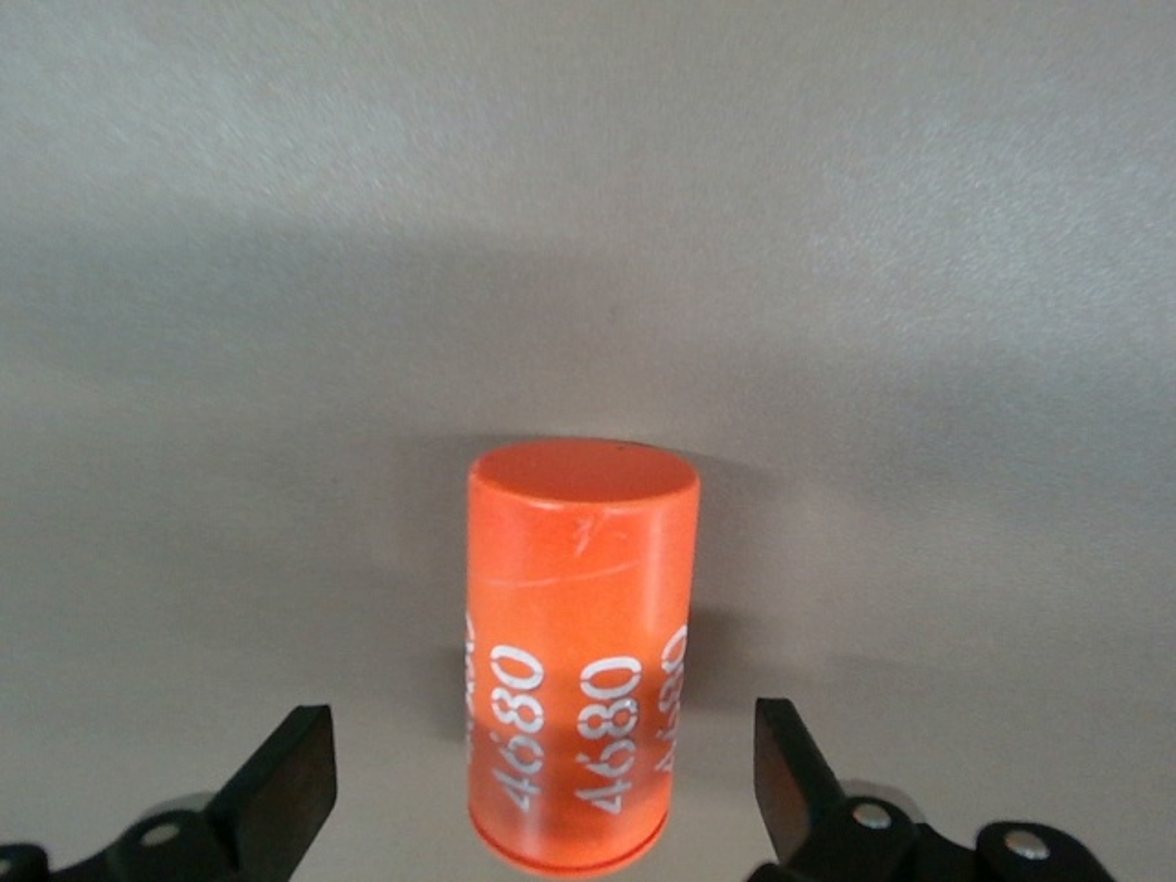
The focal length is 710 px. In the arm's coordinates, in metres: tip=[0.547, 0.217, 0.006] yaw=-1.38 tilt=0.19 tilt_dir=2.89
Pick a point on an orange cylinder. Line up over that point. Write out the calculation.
Orange cylinder: pixel (581, 522)
Where the gripper would land: (549, 718)
Gap right in the image ≈ 0.011 m
Gap up in the image ≈ 0.056 m
Image right, in the arm's axes = (cos(yaw), sin(yaw)) = (cos(-1.38), sin(-1.38)) = (0.190, -0.982)
Image up, in the arm's axes = (-sin(yaw), cos(yaw)) = (0.982, 0.190)
Move = gap right * image right + gap up * image up = 0.011 * (0.190, -0.982) + 0.056 * (0.982, 0.190) = (0.057, 0.000) m
New position = tip + move = (0.547, 0.217) + (0.057, 0.000) = (0.604, 0.217) m
Length of the move = sqrt(0.057^2 + 0.000^2) = 0.057 m
Lined up before the move (within 0.02 m)? 0.057 >= 0.02, so no
